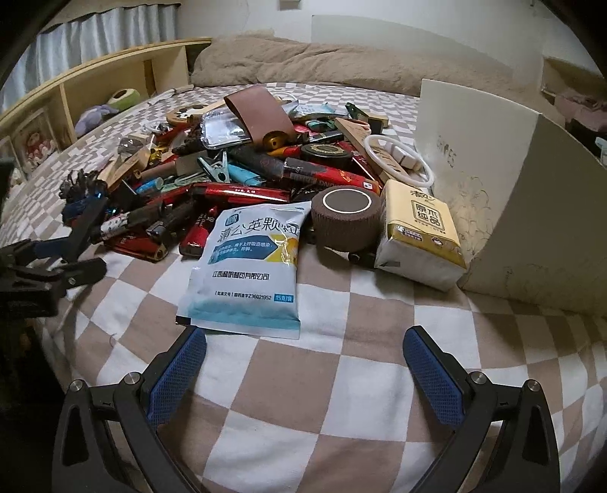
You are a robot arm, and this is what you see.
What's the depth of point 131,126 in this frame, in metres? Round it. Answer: ~0.46 metres
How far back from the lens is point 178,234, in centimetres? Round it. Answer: ~16 centimetres
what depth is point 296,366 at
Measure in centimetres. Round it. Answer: ~10 centimetres
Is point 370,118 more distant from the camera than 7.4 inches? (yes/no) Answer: Yes
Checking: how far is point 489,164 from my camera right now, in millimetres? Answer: ~95 millimetres
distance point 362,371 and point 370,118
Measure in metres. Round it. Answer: ~0.37 metres
